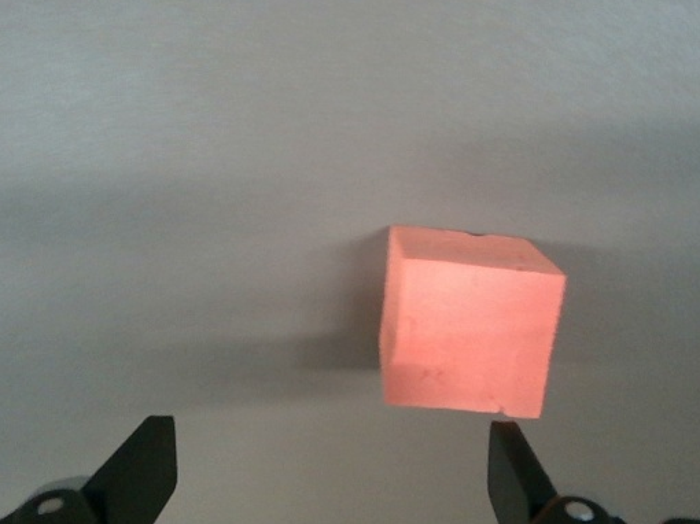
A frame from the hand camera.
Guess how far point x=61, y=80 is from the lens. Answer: It's roughly 232 mm from the lens.
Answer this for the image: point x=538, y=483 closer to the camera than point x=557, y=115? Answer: yep
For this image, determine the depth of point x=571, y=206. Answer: It's about 236 mm away.
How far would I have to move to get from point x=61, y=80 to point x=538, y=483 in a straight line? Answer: Roughly 240 mm.
